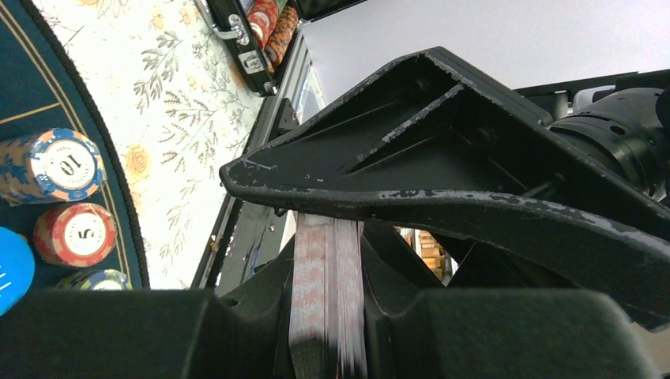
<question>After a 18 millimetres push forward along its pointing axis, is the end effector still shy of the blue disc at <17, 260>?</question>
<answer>No</answer>
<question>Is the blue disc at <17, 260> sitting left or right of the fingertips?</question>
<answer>left</answer>
